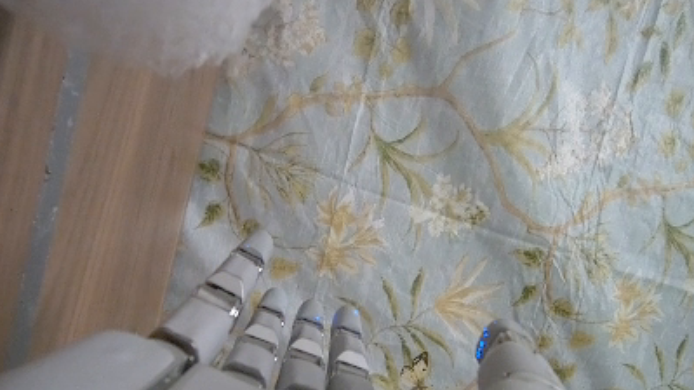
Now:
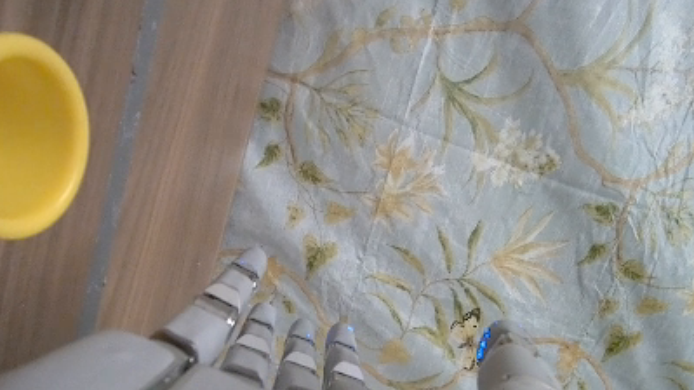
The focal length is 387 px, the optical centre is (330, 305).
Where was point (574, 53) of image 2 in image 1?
[493, 115]
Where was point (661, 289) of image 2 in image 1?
[588, 324]
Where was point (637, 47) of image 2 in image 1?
[546, 111]
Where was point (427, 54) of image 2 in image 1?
[360, 117]
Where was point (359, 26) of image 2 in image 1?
[294, 92]
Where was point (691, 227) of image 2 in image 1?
[608, 266]
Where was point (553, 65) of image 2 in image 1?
[476, 126]
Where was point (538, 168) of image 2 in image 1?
[470, 218]
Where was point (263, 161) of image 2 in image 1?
[204, 220]
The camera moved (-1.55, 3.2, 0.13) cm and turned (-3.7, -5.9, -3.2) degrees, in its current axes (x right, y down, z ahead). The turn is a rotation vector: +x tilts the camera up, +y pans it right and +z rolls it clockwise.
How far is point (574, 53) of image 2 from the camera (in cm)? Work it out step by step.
In image 1: (493, 115)
Lens distortion: small, but non-square pixels can throw off triangulation
Depth ≈ 44.4 cm
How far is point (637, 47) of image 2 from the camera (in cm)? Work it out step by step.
In image 1: (546, 111)
Lens distortion: small, but non-square pixels can throw off triangulation
Depth ≈ 44.4 cm
